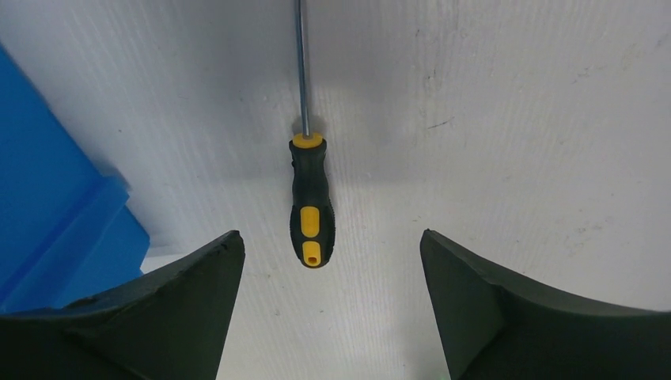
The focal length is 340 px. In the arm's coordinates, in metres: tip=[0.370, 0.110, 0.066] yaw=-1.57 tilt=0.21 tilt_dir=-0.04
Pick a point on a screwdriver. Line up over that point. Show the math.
Screwdriver: pixel (313, 219)
Where the gripper would land: (332, 171)
Offset right in the picture ≈ -0.010 m
Offset up in the picture ≈ -0.016 m
Picture right, in the arm's axes = (cos(yaw), sin(yaw)) = (cos(-1.57), sin(-1.57)) = (0.001, -1.000)
Picture up, in the arm's axes = (-sin(yaw), cos(yaw)) = (1.000, 0.001)
Move = offset right × picture right + offset up × picture up = -0.010 × (0.001, -1.000) + (-0.016) × (1.000, 0.001) = (-0.016, 0.010) m
Goal = tip + move = (0.370, 0.110) + (-0.016, 0.010) = (0.354, 0.120) m
Length of the move = √((-0.016)² + 0.010²) = 0.019 m
Lined up already (within 0.02 m)? 0.019 < 0.02, so yes
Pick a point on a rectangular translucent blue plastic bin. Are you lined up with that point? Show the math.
Rectangular translucent blue plastic bin: pixel (73, 237)
Where the gripper would land: (332, 171)
Offset right in the picture ≈ -0.119 m
Offset up in the picture ≈ -0.004 m
Picture right, in the arm's axes = (cos(yaw), sin(yaw)) = (cos(-1.57), sin(-1.57)) = (0.001, -1.000)
Picture up, in the arm's axes = (-sin(yaw), cos(yaw)) = (1.000, 0.001)
Move = offset right × picture right + offset up × picture up = -0.119 × (0.001, -1.000) + (-0.004) × (1.000, 0.001) = (-0.004, 0.119) m
Goal = tip + move = (0.370, 0.110) + (-0.004, 0.119) = (0.366, 0.229) m
Length of the move = √((-0.004)² + 0.119²) = 0.119 m
Lined up (within 0.02 m)? 0.119 ≥ 0.02, so no
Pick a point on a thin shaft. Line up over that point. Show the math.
Thin shaft: pixel (301, 43)
Where the gripper would land: (332, 171)
Offset right in the picture ≈ -0.012 m
Offset up in the picture ≈ 0.067 m
Picture right, in the arm's axes = (cos(yaw), sin(yaw)) = (cos(-1.57), sin(-1.57)) = (0.001, -1.000)
Picture up, in the arm's axes = (-sin(yaw), cos(yaw)) = (1.000, 0.001)
Move = offset right × picture right + offset up × picture up = -0.012 × (0.001, -1.000) + 0.067 × (1.000, 0.001) = (0.067, 0.012) m
Goal = tip + move = (0.370, 0.110) + (0.067, 0.012) = (0.437, 0.122) m
Length of the move = √(0.067² + 0.012²) = 0.068 m
Lined up already (within 0.02 m)? 0.068 ≥ 0.02, so no
